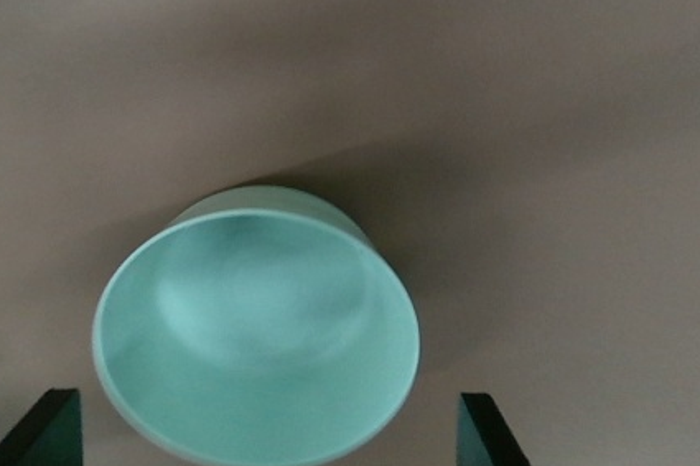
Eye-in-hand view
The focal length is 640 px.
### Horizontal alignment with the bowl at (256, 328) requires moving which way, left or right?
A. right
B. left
B. left

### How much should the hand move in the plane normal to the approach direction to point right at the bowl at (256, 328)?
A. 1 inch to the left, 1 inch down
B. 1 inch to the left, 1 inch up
A. 1 inch to the left, 1 inch down

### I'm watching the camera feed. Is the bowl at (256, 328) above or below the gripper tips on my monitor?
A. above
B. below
A. above

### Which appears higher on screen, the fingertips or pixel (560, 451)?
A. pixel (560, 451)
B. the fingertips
B. the fingertips

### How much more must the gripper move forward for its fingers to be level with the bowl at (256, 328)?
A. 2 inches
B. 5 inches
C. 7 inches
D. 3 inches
B. 5 inches

